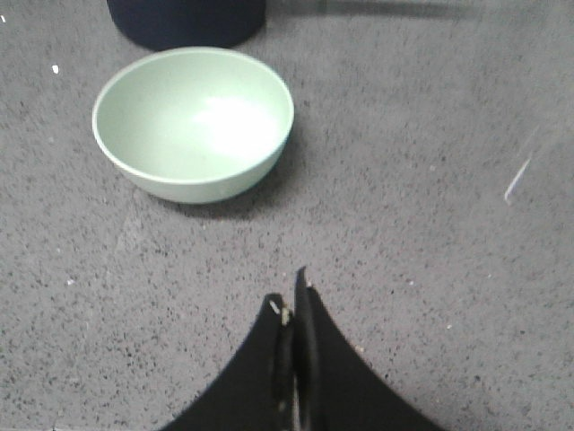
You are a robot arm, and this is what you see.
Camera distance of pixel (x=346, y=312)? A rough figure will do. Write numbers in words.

Twenty-seven centimetres

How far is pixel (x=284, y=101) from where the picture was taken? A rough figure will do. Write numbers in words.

Thirty-one centimetres

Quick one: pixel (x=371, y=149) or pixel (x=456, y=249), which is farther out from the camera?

Pixel (x=371, y=149)

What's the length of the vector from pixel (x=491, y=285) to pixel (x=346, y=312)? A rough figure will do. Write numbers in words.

Ten centimetres

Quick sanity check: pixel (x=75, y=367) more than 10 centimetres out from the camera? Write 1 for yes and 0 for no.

1

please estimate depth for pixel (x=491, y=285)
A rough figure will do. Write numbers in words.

Twenty-eight centimetres

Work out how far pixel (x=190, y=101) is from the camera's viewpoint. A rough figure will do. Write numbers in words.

Thirty-five centimetres

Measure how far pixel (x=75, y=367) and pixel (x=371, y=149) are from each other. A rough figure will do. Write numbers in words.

Twenty-five centimetres

